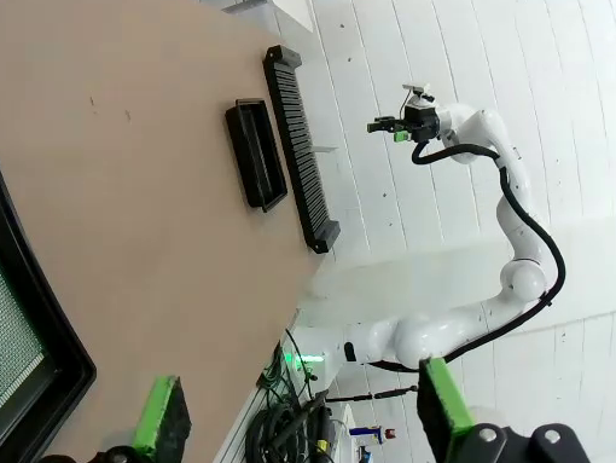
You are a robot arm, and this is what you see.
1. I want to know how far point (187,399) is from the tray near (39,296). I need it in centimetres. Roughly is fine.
24 cm
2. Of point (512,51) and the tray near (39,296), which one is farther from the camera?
point (512,51)
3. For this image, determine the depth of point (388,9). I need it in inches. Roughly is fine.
77 in
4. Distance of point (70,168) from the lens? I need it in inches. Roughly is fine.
14 in
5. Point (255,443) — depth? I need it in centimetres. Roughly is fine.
83 cm
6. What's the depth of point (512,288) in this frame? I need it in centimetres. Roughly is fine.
97 cm
